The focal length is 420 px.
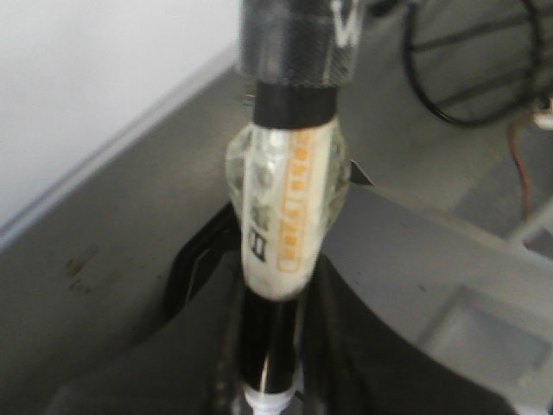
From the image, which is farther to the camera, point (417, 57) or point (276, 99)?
point (417, 57)

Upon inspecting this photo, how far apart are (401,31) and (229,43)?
3.085 ft

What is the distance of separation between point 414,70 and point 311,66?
3.810 feet

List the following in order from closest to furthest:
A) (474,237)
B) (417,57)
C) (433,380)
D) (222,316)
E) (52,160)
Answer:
(433,380) → (222,316) → (52,160) → (474,237) → (417,57)

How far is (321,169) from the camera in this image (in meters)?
0.082

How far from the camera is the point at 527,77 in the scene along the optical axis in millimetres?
1292

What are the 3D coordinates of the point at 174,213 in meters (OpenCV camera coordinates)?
(-0.222, 0.054, 0.921)

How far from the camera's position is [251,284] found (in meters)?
0.098

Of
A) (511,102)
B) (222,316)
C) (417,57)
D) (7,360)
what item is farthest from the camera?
(511,102)

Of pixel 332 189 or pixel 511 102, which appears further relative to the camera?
pixel 511 102

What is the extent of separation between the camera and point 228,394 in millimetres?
67

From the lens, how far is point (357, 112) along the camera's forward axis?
3.584 feet

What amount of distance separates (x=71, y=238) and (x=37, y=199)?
640mm

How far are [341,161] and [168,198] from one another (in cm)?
86.2

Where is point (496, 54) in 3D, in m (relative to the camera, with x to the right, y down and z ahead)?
(0.634, -0.386, 1.236)

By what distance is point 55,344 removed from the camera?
0.836m

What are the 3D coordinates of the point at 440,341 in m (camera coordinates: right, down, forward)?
(0.199, 0.187, 0.522)

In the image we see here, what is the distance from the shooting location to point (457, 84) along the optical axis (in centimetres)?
119.8

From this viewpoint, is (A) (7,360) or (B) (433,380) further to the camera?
(A) (7,360)

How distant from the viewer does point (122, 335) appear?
882 millimetres

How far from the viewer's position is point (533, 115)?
4.328 ft

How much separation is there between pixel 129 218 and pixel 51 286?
191mm

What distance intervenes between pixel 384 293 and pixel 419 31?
78.6 cm
